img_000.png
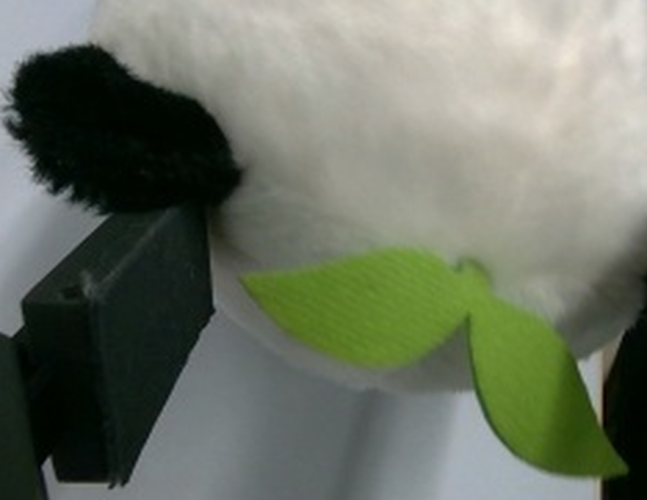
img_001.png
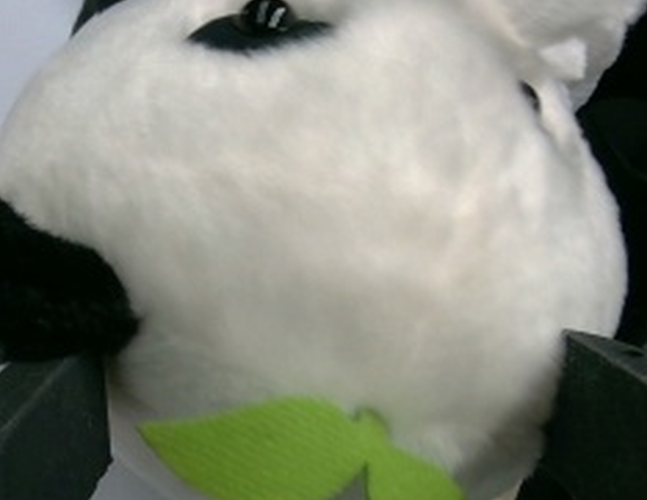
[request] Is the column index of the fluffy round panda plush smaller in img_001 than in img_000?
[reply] yes
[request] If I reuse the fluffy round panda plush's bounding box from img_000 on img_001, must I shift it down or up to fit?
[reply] down
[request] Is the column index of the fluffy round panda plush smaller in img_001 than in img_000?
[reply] yes
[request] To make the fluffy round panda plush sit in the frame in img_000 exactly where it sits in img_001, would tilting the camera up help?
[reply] yes
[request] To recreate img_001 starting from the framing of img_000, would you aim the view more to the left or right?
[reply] right
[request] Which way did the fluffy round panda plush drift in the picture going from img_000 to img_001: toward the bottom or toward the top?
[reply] toward the bottom
